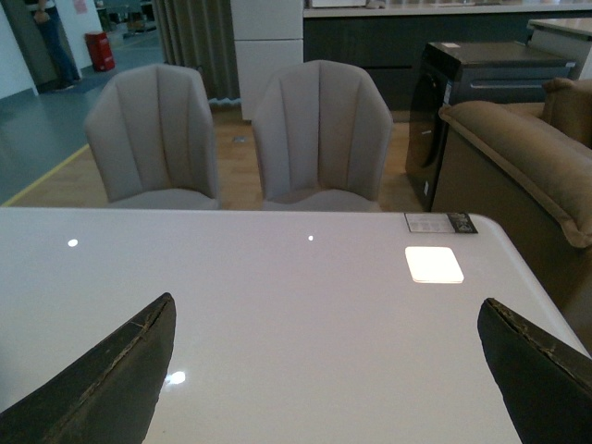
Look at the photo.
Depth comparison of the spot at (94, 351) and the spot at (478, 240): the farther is the spot at (478, 240).
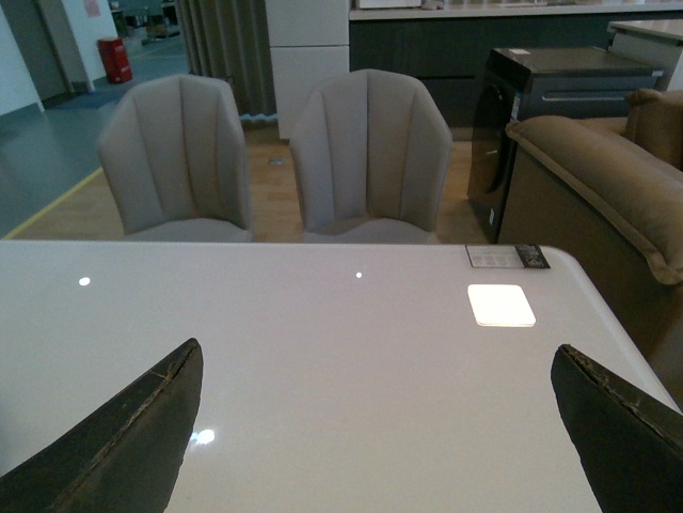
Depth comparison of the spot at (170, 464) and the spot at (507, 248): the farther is the spot at (507, 248).
